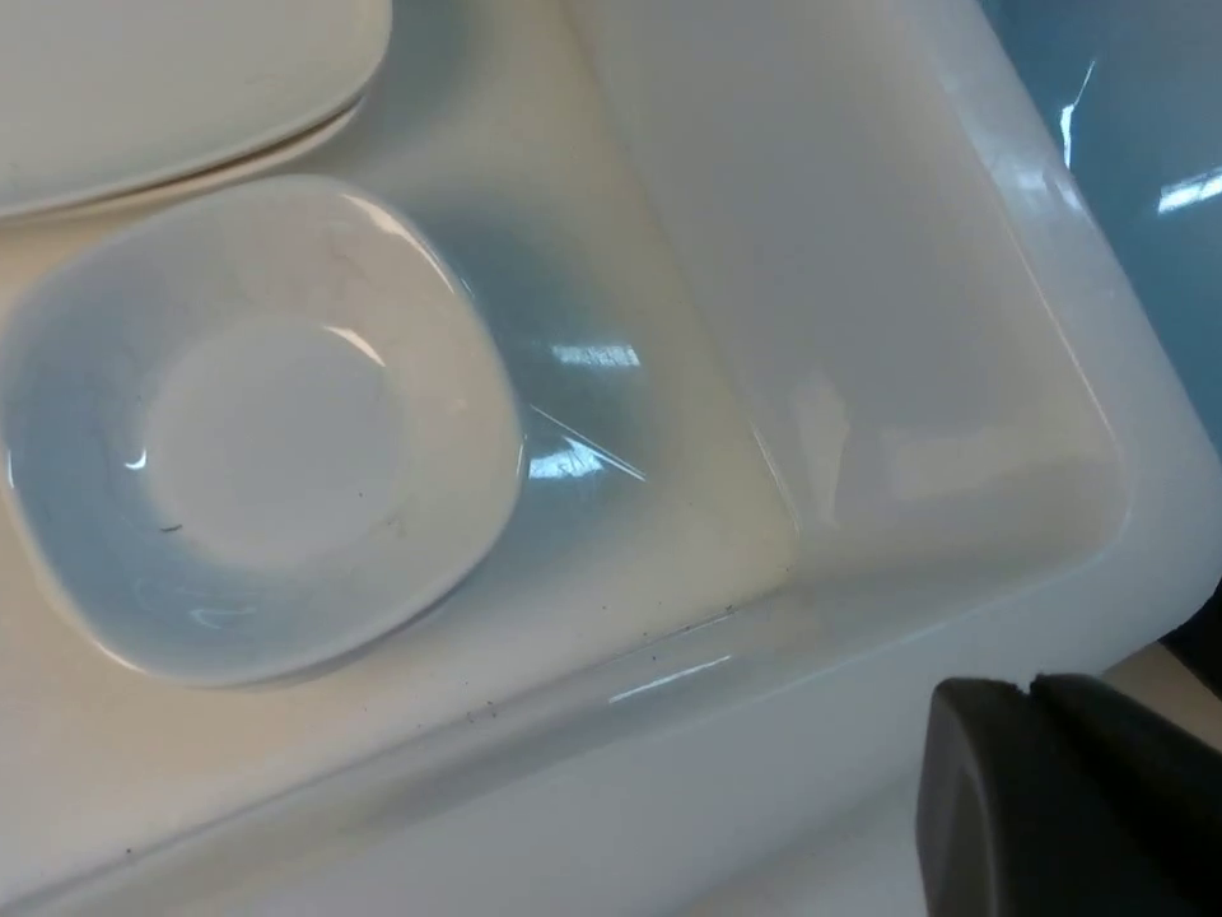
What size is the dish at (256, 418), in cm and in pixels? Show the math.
Physical size ~ 12.2 cm
Opposite edges: (22, 527), (488, 338)
Size in pixels = sqrt((488 - 22)**2 + (527 - 338)**2) = 503 px
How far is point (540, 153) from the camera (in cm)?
37.2
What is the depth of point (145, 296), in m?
0.309
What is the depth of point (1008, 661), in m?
0.211
